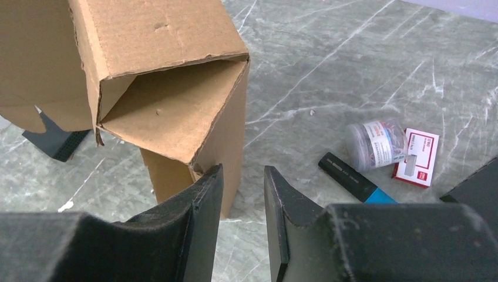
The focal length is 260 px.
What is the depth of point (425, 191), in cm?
30.6
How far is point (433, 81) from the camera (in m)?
0.357
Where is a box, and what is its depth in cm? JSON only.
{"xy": [414, 170], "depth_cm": 30.4}
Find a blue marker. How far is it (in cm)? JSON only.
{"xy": [348, 177], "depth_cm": 31.7}
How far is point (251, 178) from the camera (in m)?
0.358
